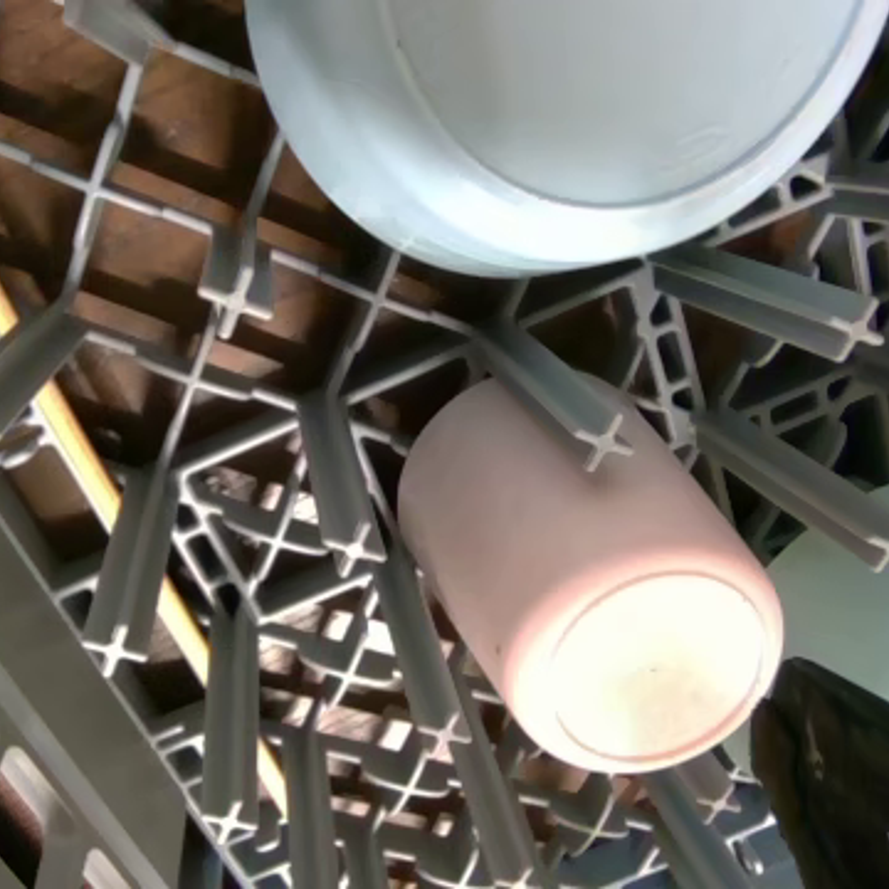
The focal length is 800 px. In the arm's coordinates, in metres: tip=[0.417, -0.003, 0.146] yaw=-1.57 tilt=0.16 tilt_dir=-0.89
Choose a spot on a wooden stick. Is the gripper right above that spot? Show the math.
Wooden stick: pixel (95, 480)
Going straight down, the gripper lands at: (295, 415)
Gap right in the picture ~ -0.056 m
Gap up in the picture ~ -0.020 m
Picture right, in the arm's axes = (cos(yaw), sin(yaw)) = (cos(-1.57), sin(-1.57)) = (0.001, -1.000)
Picture up, in the arm's axes = (-sin(yaw), cos(yaw)) = (1.000, 0.001)
Move = gap right * picture right + gap up * picture up = -0.056 * (0.001, -1.000) + (-0.020) * (1.000, 0.001) = (-0.020, 0.056) m
New position = tip + move = (0.417, -0.003) + (-0.020, 0.056) = (0.397, 0.053) m
Length of the move = sqrt((-0.020)**2 + 0.056**2) = 0.059 m
Lined up (within 0.02 m)? 0.059 >= 0.02, so no
